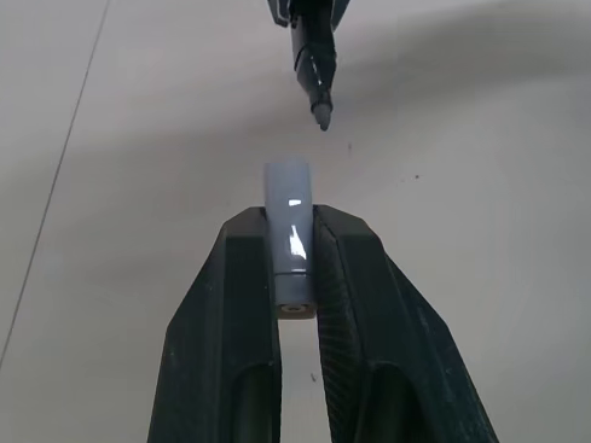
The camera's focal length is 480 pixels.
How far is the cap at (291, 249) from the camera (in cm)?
9.7
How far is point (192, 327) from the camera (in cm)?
6.6
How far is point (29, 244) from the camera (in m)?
0.262
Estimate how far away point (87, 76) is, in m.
0.359
